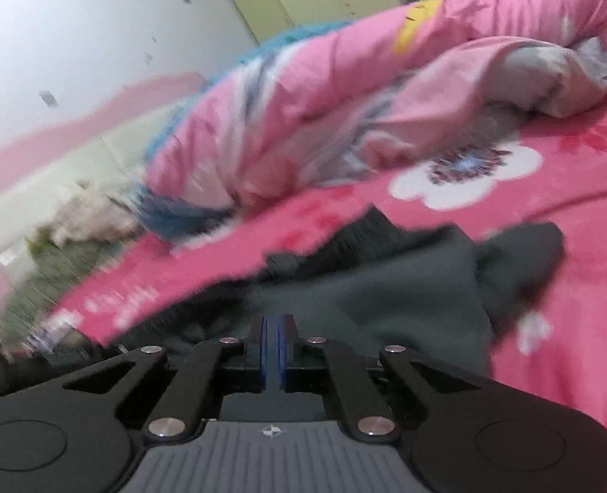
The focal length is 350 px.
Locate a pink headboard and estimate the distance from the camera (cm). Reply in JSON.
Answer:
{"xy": [36, 178], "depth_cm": 102.1}

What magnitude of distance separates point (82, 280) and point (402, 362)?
1.066 metres

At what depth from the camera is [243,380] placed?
0.301 feet

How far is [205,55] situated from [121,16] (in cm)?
56.7

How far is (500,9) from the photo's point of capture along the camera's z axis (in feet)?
1.506

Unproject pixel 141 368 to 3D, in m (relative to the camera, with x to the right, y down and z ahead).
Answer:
(-0.038, 0.030, 0.077)

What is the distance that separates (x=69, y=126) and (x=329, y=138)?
3.771 feet

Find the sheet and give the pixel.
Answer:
(587, 293)

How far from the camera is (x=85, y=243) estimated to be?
3.150 feet

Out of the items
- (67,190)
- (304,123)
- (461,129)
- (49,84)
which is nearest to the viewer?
(461,129)

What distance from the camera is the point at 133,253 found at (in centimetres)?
97.6

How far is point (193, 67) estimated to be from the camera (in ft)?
5.719

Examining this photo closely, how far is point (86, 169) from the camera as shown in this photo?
1.183m

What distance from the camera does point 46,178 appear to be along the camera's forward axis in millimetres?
1053

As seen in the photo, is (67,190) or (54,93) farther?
(54,93)

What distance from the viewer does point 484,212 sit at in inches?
14.36

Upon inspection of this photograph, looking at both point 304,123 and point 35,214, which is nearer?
point 304,123

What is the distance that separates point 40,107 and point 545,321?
1.626 metres

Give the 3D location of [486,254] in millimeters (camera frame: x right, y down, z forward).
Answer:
(135, 6, 241)
